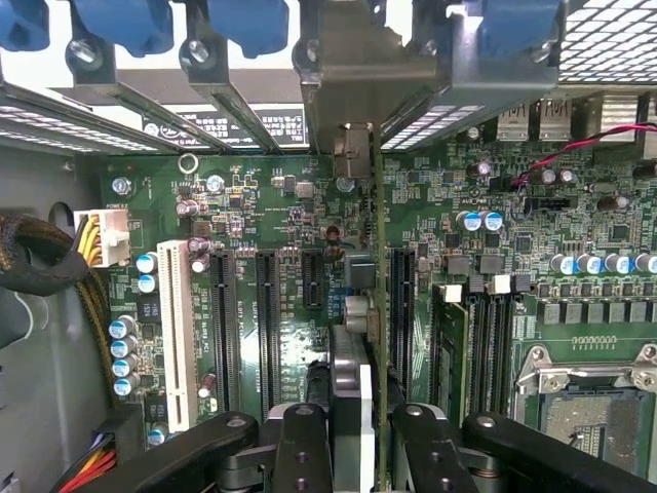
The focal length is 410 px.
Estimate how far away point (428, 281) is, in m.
0.189
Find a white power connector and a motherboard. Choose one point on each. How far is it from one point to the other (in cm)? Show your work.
White power connector: at (113, 220), depth ≈ 16.7 cm
Motherboard: at (520, 300), depth ≈ 18.4 cm
Difference in the image plane ≈ 18.1 cm
Depth difference = 18.4 - 16.7 = 1.7 cm
Distance = √(difference in the image plane² + depth difference²) = √(18.1² + 1.7²) = 18.2 cm
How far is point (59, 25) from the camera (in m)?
0.067
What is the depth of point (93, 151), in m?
0.162
